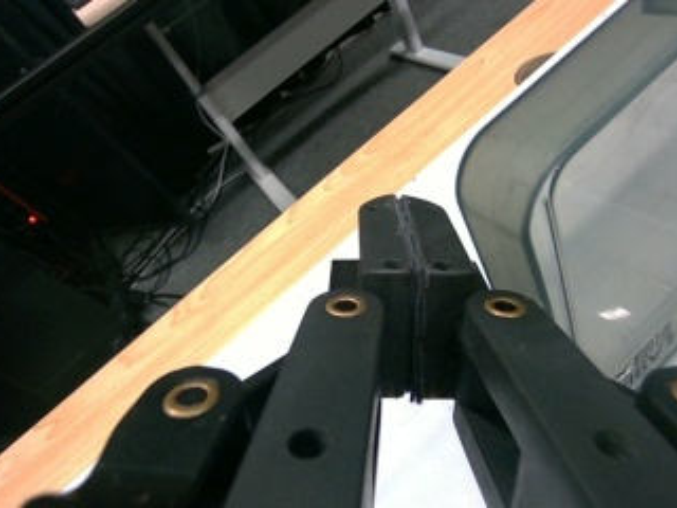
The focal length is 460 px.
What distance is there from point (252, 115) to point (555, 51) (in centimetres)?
169.8

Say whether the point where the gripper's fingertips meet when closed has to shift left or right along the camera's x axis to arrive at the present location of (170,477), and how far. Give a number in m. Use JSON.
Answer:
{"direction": "left", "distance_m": 0.036}

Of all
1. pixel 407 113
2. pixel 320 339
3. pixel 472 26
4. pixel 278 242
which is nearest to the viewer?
pixel 320 339

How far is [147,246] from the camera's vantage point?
1781mm

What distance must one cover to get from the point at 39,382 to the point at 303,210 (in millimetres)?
1156

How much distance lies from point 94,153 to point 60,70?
0.58 meters

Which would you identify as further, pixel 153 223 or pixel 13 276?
pixel 153 223

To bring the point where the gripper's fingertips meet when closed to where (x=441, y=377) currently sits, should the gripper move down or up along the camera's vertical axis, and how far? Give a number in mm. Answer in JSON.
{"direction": "down", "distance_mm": 22}

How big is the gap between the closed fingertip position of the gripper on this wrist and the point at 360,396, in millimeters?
56

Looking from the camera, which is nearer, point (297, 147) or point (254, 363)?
point (254, 363)

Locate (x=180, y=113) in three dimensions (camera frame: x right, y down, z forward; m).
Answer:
(-0.556, -0.499, 1.665)

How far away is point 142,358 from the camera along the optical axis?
359 millimetres

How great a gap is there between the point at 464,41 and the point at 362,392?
185.0 cm

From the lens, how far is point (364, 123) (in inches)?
64.05

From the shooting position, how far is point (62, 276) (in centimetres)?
127.0

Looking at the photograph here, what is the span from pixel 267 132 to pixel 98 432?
1.71 metres

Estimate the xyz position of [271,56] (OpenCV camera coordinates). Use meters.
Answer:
(-0.218, -0.656, 1.537)

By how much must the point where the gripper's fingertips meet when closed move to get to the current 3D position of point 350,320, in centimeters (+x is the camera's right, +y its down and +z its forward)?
(-1.5, 0.9, -3.5)

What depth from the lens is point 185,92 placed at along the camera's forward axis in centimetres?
142.4

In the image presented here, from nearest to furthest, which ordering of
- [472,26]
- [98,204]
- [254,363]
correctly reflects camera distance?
[254,363] → [98,204] → [472,26]

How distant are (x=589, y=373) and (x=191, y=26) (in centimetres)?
166.9

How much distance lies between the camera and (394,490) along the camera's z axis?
0.650 feet

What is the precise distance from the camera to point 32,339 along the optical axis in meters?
1.18

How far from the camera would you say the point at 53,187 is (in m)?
1.55

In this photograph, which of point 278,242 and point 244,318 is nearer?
point 244,318

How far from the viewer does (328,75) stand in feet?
6.44

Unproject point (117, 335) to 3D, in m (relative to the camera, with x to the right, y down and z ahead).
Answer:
(-0.625, 0.232, 1.341)
